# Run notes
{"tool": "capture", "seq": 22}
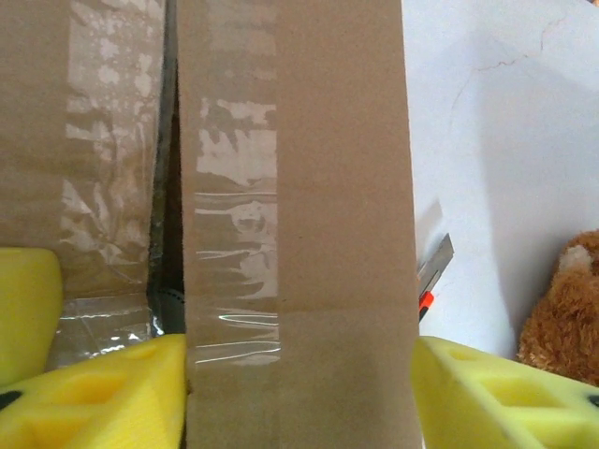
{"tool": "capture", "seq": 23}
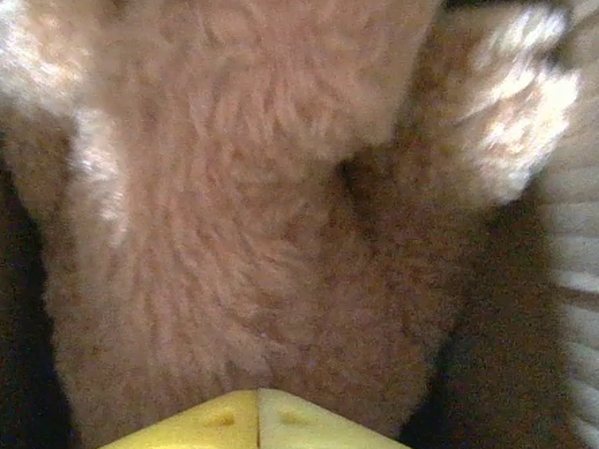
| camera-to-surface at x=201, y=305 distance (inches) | 4 |
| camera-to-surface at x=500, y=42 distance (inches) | 4 |
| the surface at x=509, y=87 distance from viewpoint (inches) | 4 |
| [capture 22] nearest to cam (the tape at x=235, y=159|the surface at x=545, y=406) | surface at x=545, y=406 |
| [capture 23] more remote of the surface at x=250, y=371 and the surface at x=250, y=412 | surface at x=250, y=371 |
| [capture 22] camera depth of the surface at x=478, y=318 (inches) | 13 |
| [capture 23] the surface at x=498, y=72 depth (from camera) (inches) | 4 |
